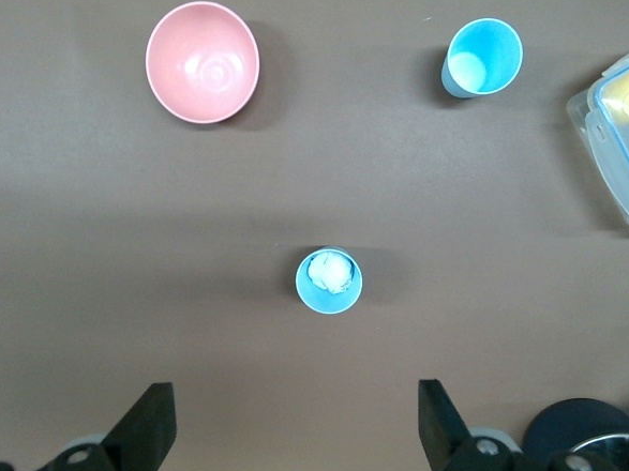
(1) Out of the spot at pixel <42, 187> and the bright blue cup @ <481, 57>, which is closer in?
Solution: The bright blue cup @ <481, 57> is in front.
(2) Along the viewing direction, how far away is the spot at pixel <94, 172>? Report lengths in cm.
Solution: 56.1 cm from the camera.
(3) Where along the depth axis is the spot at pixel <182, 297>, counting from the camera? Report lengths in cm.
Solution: 57.7 cm from the camera.
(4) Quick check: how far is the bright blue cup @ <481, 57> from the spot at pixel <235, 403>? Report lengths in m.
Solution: It comes to 0.560 m.
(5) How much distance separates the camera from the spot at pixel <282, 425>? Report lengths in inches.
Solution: Estimated at 23.4 in.
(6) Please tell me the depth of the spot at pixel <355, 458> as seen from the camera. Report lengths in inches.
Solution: 23.3 in or so.
